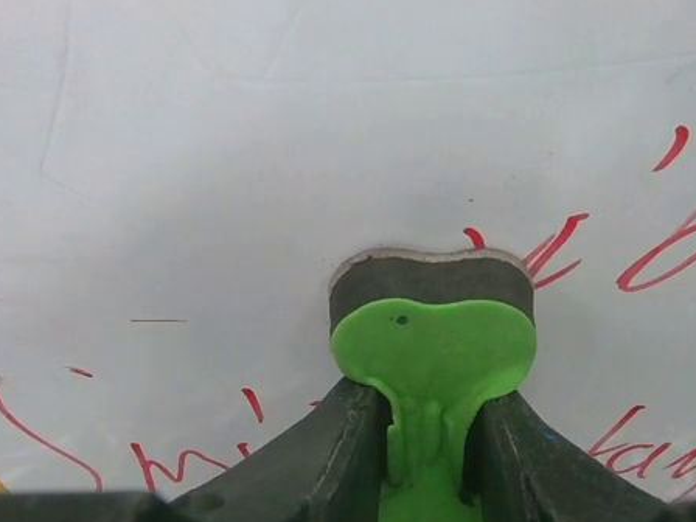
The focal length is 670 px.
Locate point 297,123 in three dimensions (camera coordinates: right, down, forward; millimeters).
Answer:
(-8, -22, 111)

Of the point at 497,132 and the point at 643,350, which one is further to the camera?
the point at 643,350

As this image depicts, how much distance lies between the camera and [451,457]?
12.7 centimetres

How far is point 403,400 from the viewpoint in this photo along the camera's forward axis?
12.2cm

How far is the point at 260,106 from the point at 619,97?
57mm

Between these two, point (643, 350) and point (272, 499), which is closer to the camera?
point (272, 499)

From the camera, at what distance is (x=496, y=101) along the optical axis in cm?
10.6

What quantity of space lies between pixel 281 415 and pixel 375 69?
89mm

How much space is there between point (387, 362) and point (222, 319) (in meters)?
0.039

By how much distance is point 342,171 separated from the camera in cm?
11.6

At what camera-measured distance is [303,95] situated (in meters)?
0.107

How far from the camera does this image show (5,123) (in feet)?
0.385

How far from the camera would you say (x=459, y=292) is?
0.375 ft

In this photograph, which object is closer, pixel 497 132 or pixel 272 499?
pixel 272 499

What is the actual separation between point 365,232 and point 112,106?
0.046 metres

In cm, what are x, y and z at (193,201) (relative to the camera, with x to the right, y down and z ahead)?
(-2.6, -1.0, 12.2)

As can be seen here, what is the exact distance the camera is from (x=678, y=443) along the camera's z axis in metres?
0.156

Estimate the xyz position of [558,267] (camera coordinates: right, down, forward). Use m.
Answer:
(0.041, 0.001, 0.126)

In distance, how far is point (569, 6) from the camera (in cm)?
9.5

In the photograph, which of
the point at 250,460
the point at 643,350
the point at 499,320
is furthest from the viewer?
the point at 643,350

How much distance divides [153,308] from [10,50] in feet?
0.173

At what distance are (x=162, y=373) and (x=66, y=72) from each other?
0.069 meters

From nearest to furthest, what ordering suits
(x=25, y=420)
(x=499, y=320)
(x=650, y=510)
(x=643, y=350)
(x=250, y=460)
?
1. (x=650, y=510)
2. (x=250, y=460)
3. (x=499, y=320)
4. (x=643, y=350)
5. (x=25, y=420)
